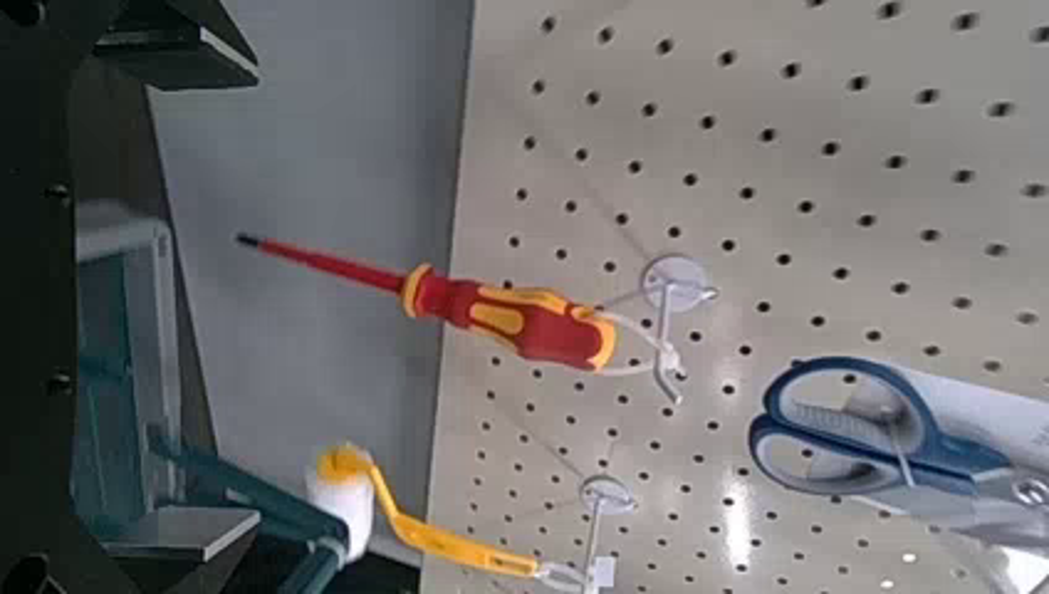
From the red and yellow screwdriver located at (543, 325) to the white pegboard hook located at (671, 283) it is 3.9 in.
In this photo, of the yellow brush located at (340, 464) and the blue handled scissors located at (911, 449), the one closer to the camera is the blue handled scissors.
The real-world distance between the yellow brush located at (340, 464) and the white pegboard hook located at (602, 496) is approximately 7.1 in.
